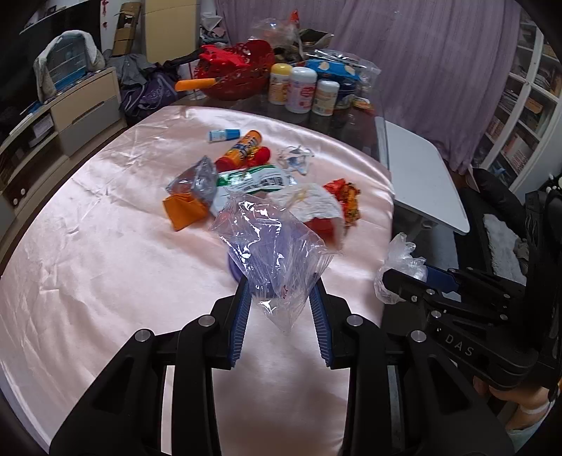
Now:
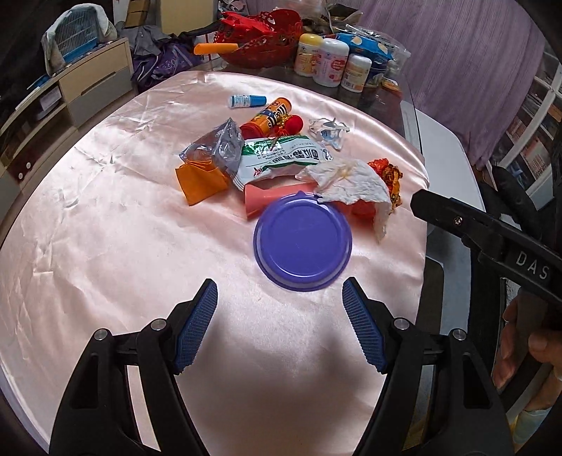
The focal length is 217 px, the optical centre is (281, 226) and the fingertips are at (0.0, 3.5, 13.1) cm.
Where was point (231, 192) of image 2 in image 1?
[209, 218]
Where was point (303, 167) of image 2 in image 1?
[267, 193]
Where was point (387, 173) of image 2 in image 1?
[345, 191]
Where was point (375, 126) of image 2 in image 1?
[339, 148]
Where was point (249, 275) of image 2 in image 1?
[226, 286]
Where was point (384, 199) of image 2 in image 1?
[336, 214]
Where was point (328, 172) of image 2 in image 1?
[285, 197]
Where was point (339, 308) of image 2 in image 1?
[306, 311]
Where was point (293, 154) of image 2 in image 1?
[260, 182]
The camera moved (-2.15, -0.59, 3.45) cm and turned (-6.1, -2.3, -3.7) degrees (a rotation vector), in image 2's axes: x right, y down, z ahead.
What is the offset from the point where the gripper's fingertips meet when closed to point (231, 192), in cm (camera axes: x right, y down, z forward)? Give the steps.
In image 1: (209, 218)
Lens distortion: too large to triangulate
Estimated depth ≈ 20.2 cm
Right of the camera = (x - centre x) * depth / focal length = (231 - 281) * 20.2 / 217 = -4.7 cm
Down from the camera = (y - centre y) * depth / focal length = (192 - 226) * 20.2 / 217 = -3.2 cm
Offset = (right, down, depth) - fingertips = (-4.7, -3.2, 20.2) - (0.0, 3.5, 13.1) = (-4.7, -6.7, 7.1) cm
Between the fingers? no
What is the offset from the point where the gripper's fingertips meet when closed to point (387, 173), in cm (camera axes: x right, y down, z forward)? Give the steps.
In image 1: (345, 191)
Lens distortion: too large to triangulate
Estimated depth ≈ 18.9 cm
Right of the camera ≈ 10.4 cm
Down from the camera ≈ -5.2 cm
Offset = (right, down, depth) - fingertips = (10.4, -5.2, 18.9) - (0.0, 3.5, 13.1) = (10.4, -8.7, 5.8) cm
Between the fingers? no
